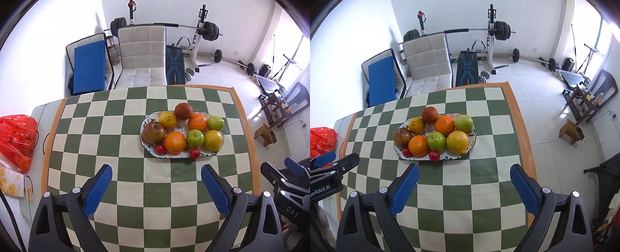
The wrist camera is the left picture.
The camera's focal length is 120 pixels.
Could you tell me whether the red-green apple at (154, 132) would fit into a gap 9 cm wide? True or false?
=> True
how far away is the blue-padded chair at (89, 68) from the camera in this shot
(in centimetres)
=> 74.5 cm
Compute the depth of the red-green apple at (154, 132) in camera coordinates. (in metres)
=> 0.316 m
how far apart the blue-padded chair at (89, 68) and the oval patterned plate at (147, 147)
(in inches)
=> 33.9 in
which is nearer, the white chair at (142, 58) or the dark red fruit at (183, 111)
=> The dark red fruit
